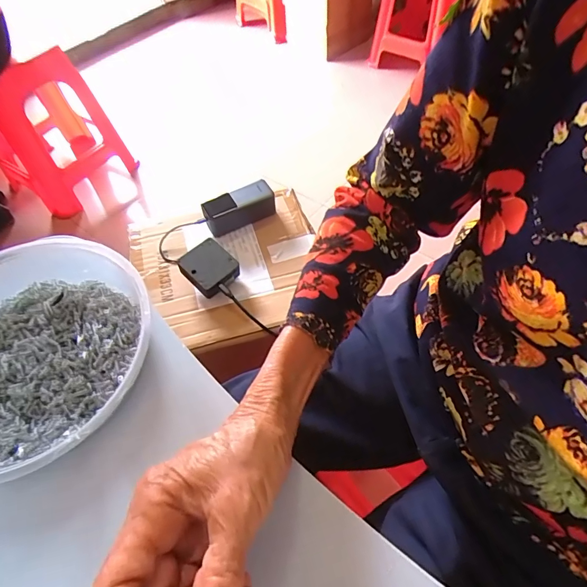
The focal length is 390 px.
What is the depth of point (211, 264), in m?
0.614
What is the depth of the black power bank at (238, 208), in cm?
71.6
